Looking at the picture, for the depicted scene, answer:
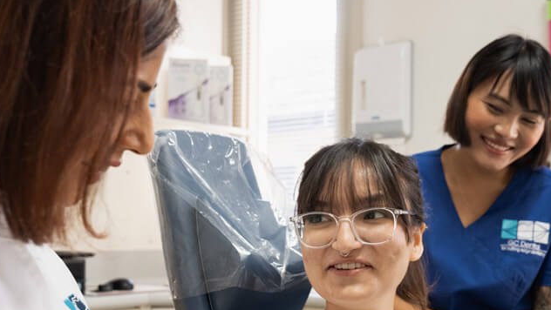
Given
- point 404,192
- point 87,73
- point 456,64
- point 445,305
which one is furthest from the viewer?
point 456,64

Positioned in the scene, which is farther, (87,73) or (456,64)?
(456,64)

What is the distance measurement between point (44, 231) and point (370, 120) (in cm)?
253

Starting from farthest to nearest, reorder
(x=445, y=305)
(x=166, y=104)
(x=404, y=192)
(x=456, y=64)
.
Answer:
(x=166, y=104) → (x=456, y=64) → (x=445, y=305) → (x=404, y=192)

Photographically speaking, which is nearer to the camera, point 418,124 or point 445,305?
point 445,305

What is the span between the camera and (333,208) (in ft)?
3.85

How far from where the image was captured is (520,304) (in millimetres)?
1604

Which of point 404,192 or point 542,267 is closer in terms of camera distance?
point 404,192

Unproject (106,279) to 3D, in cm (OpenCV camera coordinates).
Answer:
(-75, 56, 323)

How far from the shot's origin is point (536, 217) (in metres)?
1.59

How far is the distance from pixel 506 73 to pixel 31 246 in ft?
3.75

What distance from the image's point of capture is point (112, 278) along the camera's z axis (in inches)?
129

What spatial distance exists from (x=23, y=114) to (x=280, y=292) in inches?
33.4

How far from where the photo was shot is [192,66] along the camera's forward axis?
3.44 m

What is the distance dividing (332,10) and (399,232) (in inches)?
94.9

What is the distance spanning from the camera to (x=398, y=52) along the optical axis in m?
2.97

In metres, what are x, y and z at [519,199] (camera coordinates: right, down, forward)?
(0.57, 0.10, 1.62)

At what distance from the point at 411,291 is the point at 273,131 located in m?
2.27

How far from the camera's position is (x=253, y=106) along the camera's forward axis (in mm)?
3714

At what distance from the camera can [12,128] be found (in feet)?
1.87

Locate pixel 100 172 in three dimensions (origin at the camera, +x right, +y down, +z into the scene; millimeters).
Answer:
(-157, 17, 658)

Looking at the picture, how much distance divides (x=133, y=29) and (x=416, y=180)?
0.80 meters

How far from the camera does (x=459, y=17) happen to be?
2850 mm
